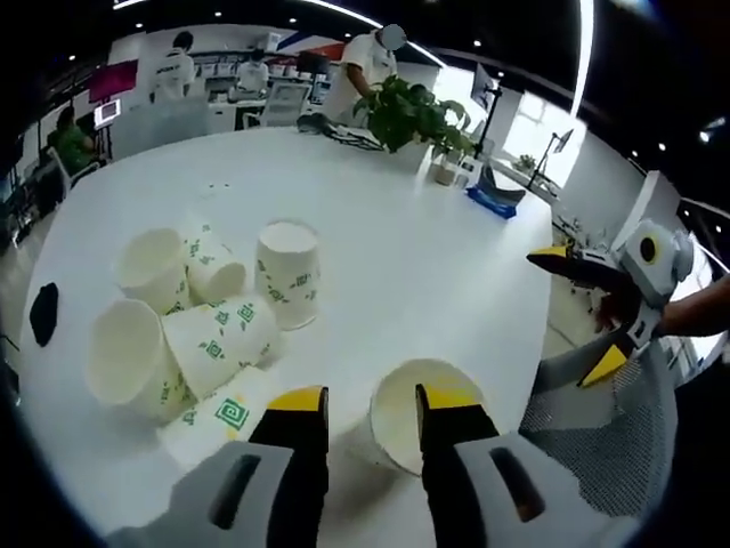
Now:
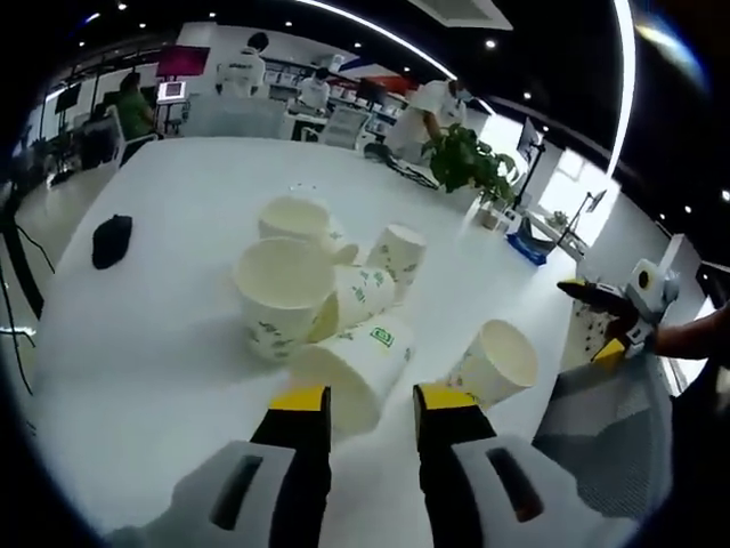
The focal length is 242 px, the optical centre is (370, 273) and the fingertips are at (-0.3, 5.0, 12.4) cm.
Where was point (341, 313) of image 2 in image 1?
[189, 382]
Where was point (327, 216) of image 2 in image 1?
[185, 241]
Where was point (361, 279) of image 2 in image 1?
[215, 326]
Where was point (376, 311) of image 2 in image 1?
[253, 356]
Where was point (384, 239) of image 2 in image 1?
[259, 252]
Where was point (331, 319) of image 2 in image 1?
[182, 389]
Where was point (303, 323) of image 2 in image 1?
[151, 404]
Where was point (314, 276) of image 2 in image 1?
[142, 349]
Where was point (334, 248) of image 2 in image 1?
[206, 276]
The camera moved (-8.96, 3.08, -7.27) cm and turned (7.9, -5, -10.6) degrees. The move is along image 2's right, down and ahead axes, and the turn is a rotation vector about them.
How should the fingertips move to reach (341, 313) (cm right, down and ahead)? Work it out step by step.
Same point in image 1: (189, 382)
Lens distortion: too large to triangulate
Depth by eye ~ 18.2 cm
Right of the camera = (x - centre x) * depth / focal length = (341 - 370) * 18.2 / 242 = -2.2 cm
Down from the camera = (y - centre y) * depth / focal length = (313 - 273) * 18.2 / 242 = 3.0 cm
From the fingertips = (right, down, depth) - fingertips = (-2.2, 3.0, 18.2) - (-0.3, 5.0, 12.4) = (-1.9, -2.0, 5.8) cm
Between the fingers? no
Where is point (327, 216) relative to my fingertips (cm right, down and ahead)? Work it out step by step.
Same point in image 1: (185, 241)
Lens distortion: too large to triangulate
Depth by eye ~ 24.2 cm
Right of the camera ~ -4.3 cm
Down from the camera ~ -5.9 cm
From the fingertips = (right, down, depth) - fingertips = (-4.3, -5.9, 24.2) - (-0.3, 5.0, 12.4) = (-4.0, -10.9, 11.8) cm
Between the fingers? no
